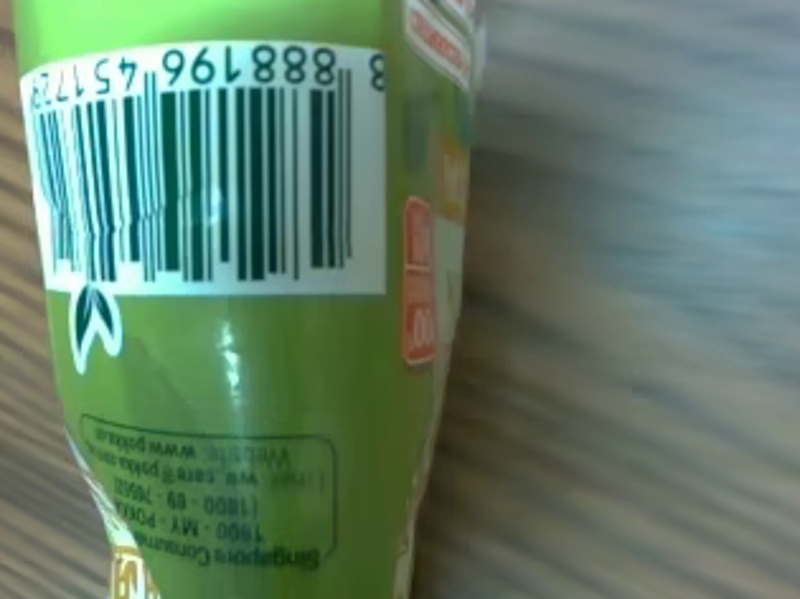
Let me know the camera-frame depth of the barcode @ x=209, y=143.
About 73 mm.
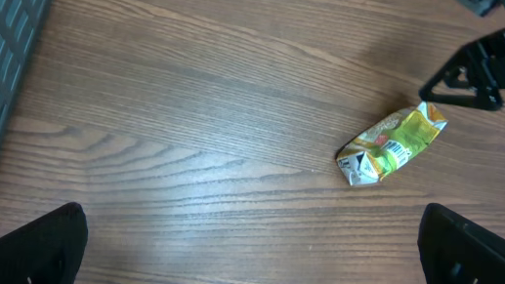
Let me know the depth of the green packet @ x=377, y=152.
About 343 mm.
